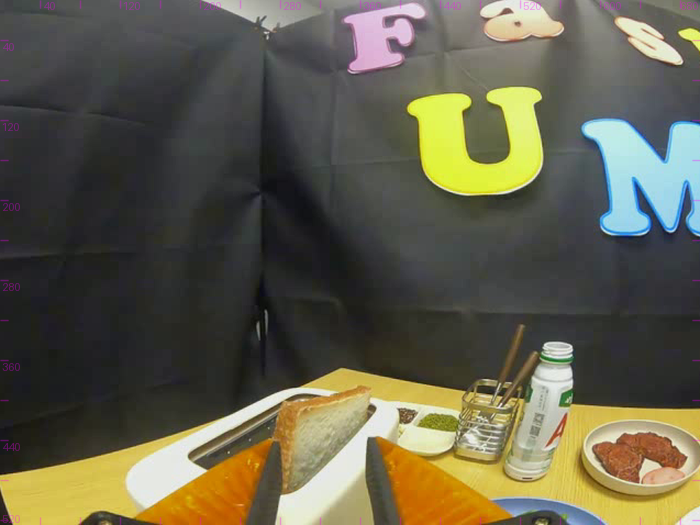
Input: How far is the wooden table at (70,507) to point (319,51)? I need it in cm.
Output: 140.4 centimeters
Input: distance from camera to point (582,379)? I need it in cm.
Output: 59.3 centimeters
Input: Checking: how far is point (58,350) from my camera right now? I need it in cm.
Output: 56.7 centimeters
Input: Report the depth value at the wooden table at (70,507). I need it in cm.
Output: 20.8 centimeters
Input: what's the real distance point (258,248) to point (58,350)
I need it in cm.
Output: 66.4 centimeters
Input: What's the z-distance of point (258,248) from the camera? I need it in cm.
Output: 107.1 centimeters
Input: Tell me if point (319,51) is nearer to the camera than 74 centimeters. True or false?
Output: False
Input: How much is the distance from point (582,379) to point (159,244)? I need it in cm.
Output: 103.1 centimeters
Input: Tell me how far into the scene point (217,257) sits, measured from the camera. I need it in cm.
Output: 94.6 centimeters
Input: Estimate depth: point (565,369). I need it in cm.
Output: 33.6 centimeters
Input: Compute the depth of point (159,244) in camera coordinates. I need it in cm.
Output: 80.5 centimeters
